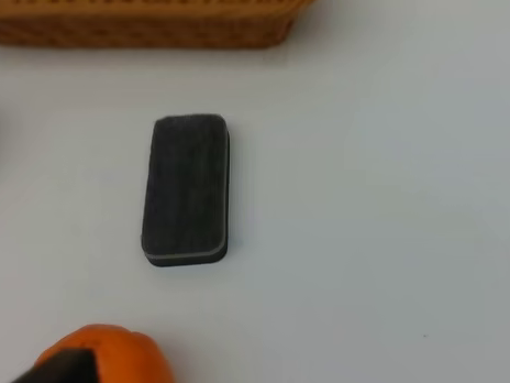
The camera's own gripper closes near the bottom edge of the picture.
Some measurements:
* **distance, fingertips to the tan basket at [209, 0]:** 37.1 cm
